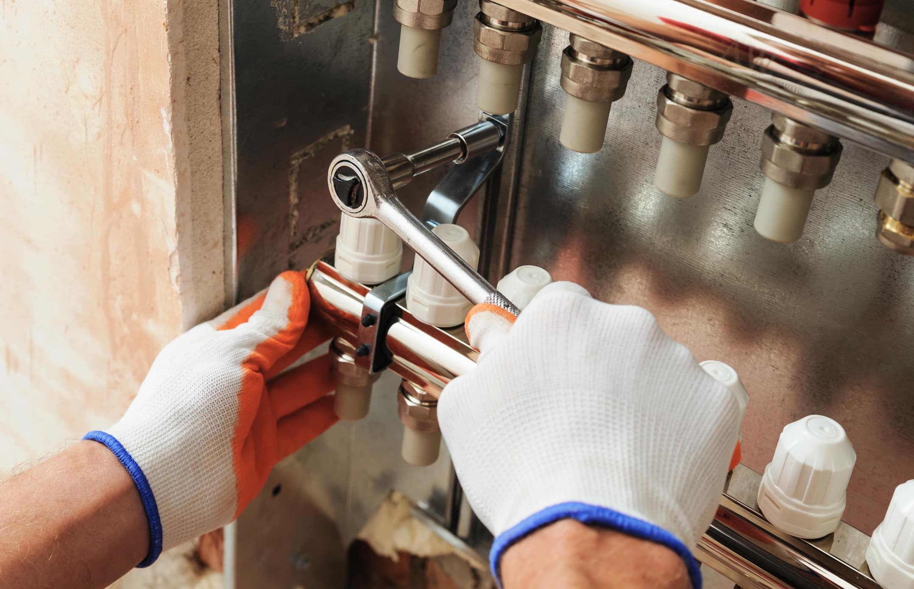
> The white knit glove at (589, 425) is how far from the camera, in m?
The white knit glove at (589, 425) sits about 0.547 m away.
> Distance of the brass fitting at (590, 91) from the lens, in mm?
It's 601 mm away.
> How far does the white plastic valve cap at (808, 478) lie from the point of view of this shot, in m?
Around 0.596 m.
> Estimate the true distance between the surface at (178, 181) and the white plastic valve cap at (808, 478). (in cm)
That's roughly 32.9 cm.
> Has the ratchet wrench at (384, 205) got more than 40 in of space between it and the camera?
No
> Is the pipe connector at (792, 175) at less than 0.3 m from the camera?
No
